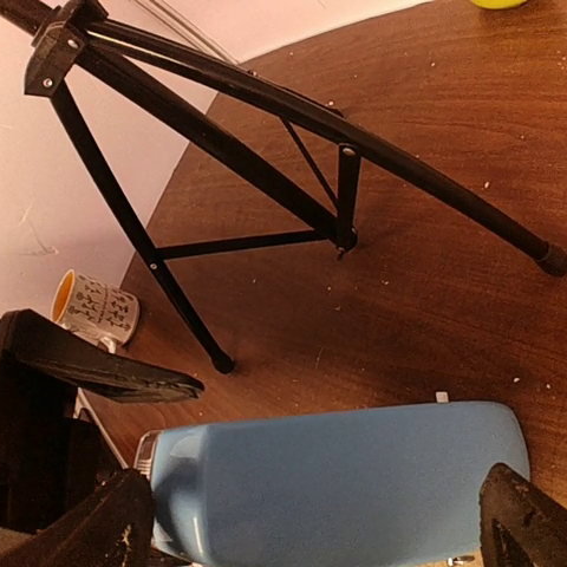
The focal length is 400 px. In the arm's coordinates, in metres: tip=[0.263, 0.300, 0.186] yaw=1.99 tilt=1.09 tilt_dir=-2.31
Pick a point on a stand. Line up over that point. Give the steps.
Stand: pixel (75, 34)
Spot straight below the gripper: (490, 479)
Offset right in the image ≈ -0.056 m
Offset up in the image ≈ 0.173 m
Image right, in the arm's axes = (cos(yaw), sin(yaw)) = (cos(1.99), sin(1.99)) = (-0.407, 0.913)
Image up, in the arm's axes = (-sin(yaw), cos(yaw)) = (-0.913, -0.407)
Move = offset right × image right + offset up × image up = -0.056 × (-0.407, 0.913) + 0.173 × (-0.913, -0.407) = (-0.135, -0.122) m
Target = tip + move = (0.263, 0.300) + (-0.135, -0.122) = (0.128, 0.178) m
Distance to move = √((-0.135)² + (-0.122)²) = 0.182 m
Lined up before moving (within 0.02 m)? 0.182 ≥ 0.02, so no
